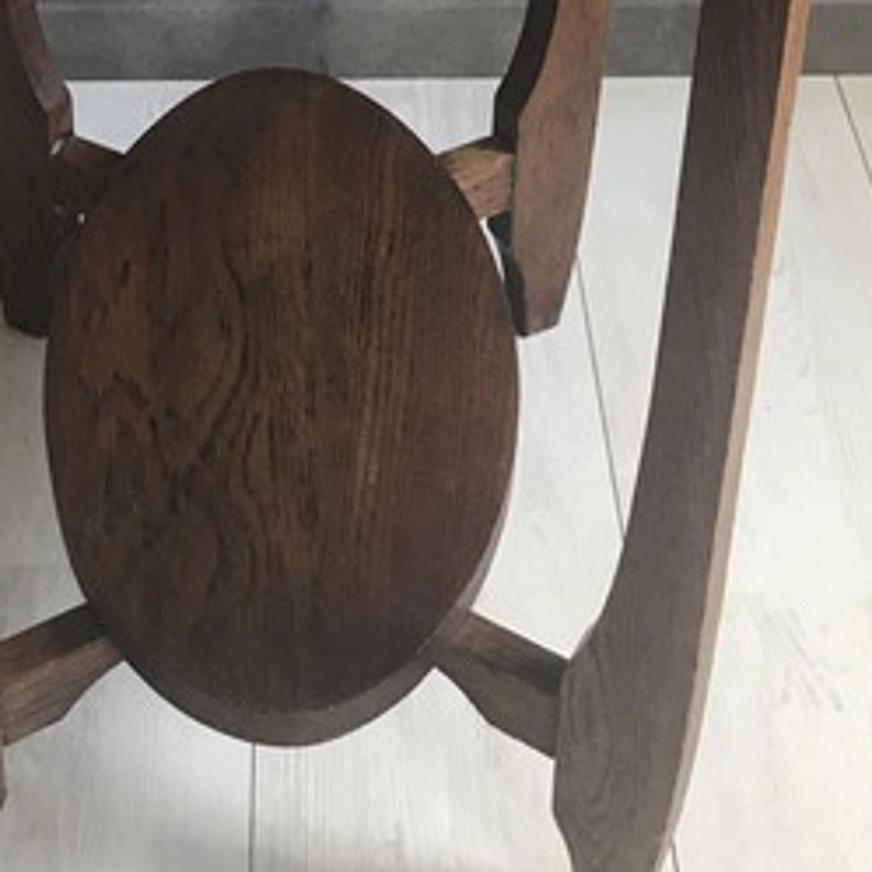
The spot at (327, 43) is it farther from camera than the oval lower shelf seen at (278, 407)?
Yes
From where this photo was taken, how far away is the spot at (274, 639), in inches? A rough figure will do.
It's about 56 inches away.
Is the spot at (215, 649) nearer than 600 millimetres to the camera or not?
No
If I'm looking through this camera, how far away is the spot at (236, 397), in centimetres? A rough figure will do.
It's roughly 151 centimetres from the lens.
